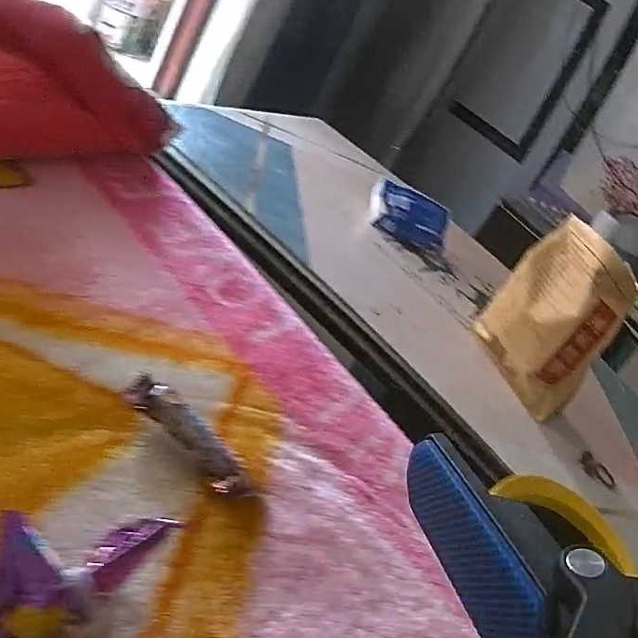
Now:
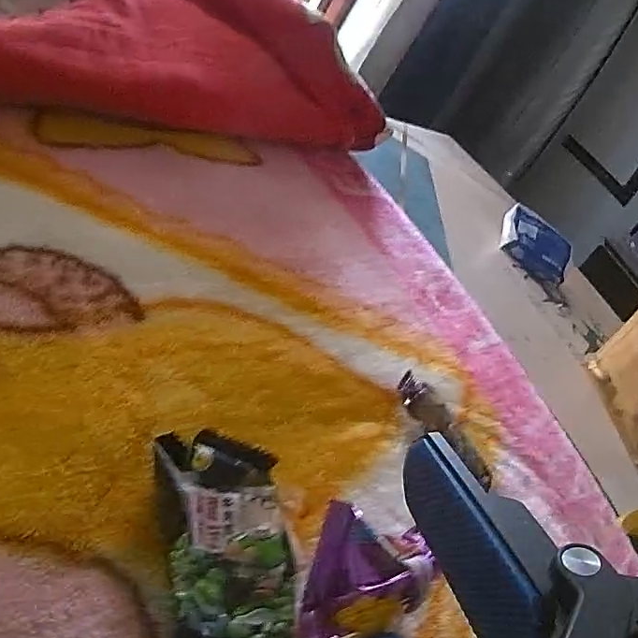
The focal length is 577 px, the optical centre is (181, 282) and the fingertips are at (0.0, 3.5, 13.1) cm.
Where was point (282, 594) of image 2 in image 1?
out of view
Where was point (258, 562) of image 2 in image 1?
out of view
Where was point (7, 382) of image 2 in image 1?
out of view
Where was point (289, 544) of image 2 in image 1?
out of view
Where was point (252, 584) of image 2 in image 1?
out of view
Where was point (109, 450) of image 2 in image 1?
out of view
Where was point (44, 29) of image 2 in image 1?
out of view
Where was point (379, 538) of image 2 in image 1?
[42, 548]
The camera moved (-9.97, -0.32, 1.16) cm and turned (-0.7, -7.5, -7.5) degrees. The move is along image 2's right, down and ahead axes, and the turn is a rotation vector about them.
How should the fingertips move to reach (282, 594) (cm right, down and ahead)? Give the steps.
Same point in image 1: out of view, so can't triangulate
Estimated depth ≈ 15.9 cm
Right of the camera ≈ 3.2 cm
Down from the camera ≈ 9.7 cm
From the fingertips = (right, down, depth) − fingertips = (3.2, 9.7, 15.9) − (0.0, 3.5, 13.1) = (3.2, 6.2, 2.8) cm
Between the fingers? no
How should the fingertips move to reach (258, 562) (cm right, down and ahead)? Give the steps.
Same point in image 1: out of view, so can't triangulate
Estimated depth ≈ 16.3 cm
Right of the camera ≈ 2.4 cm
Down from the camera ≈ 8.7 cm
From the fingertips = (right, down, depth) − fingertips = (2.4, 8.7, 16.3) − (0.0, 3.5, 13.1) = (2.4, 5.2, 3.2) cm
Between the fingers? no
